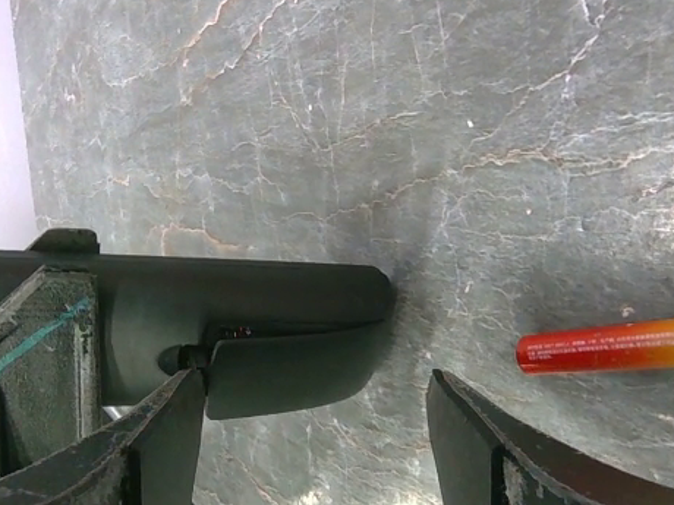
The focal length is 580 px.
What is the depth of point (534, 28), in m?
0.134
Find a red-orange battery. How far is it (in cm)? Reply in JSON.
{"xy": [617, 346], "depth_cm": 12.5}
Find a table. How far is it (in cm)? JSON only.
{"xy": [444, 110], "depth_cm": 15.8}
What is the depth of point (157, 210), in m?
0.316
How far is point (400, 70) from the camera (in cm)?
16.7
